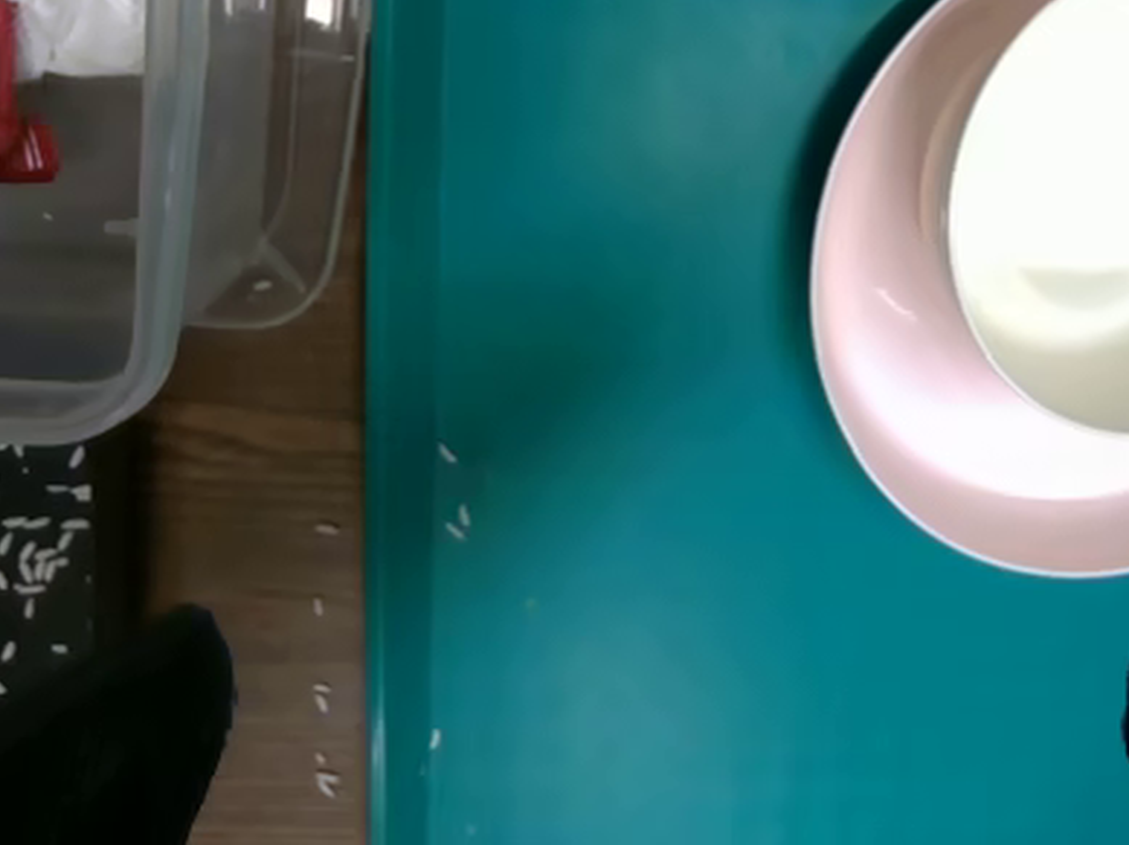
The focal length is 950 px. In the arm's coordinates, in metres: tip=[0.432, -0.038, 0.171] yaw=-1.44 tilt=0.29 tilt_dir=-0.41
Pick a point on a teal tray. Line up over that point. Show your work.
Teal tray: pixel (619, 236)
Where the gripper would land: (583, 318)
Error right in the image ≈ 0.010 m
Error up in the image ≈ 0.023 m
Image right, in the arm's axes = (cos(yaw), sin(yaw)) = (cos(-1.44), sin(-1.44)) = (0.130, -0.991)
Image up, in the arm's axes = (-sin(yaw), cos(yaw)) = (0.991, 0.130)
Move = error right × image right + error up × image up = 0.010 × (0.130, -0.991) + 0.023 × (0.991, 0.130) = (0.024, -0.007) m
Target = tip + move = (0.432, -0.038) + (0.024, -0.007) = (0.456, -0.045) m
Distance to move = √(0.024² + (-0.007)²) = 0.025 m
Lined up before the move (within 0.02 m)? 0.025 ≥ 0.02, so no
